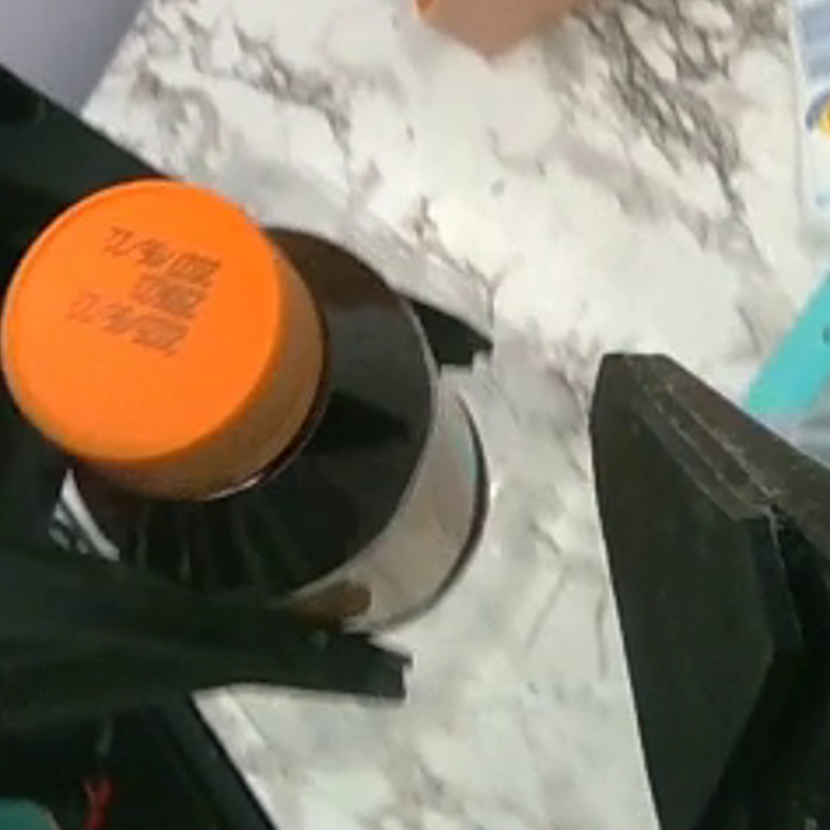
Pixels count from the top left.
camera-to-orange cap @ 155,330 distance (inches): 5
